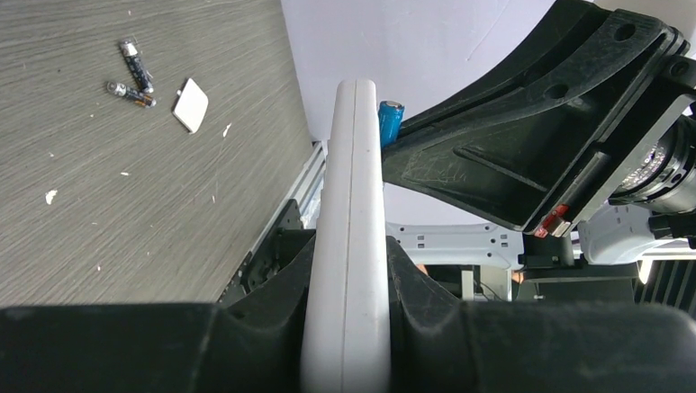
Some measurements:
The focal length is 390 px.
In this picture, how far from the camera is the point at (394, 11)?
Answer:
661mm.
I want to know how far the point at (33, 212) is from the camera.
Answer:
247mm.
How big is the depth gap between the point at (69, 93) and the point at (583, 132)?
Answer:
110mm.
What is the distance between the camera and the point at (427, 278)?
Answer:
96mm.
What's the range from the camera to the point at (686, 186)?
Answer:
205mm.
